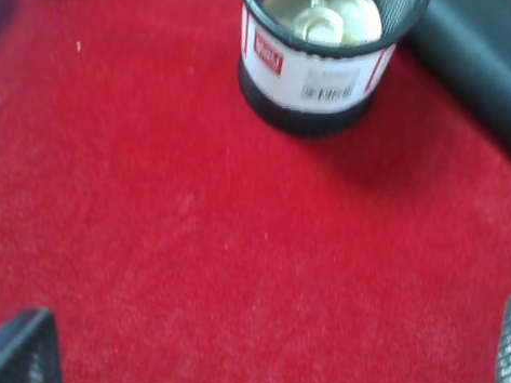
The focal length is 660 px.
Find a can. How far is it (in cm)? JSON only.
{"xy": [328, 7], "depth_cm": 34.9}
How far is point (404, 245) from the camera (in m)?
0.355
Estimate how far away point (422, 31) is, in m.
0.368
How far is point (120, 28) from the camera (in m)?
0.385
